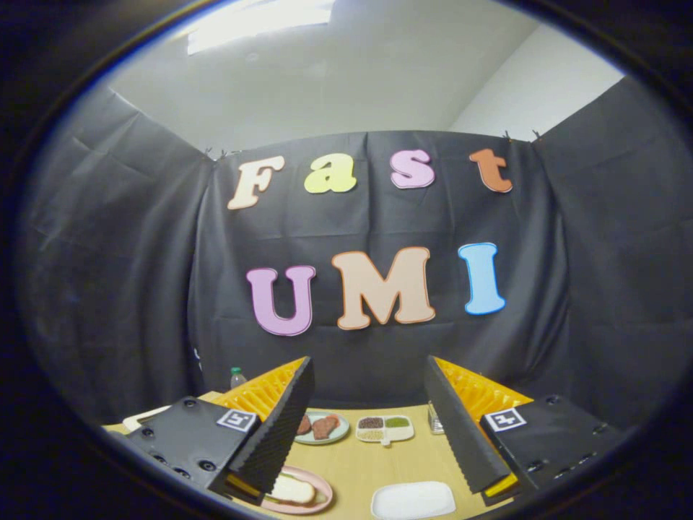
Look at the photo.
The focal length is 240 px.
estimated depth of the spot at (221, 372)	0.836 m
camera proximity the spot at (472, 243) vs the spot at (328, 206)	the spot at (472, 243)
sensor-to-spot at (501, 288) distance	0.753 m
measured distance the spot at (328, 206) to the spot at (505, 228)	0.742 m
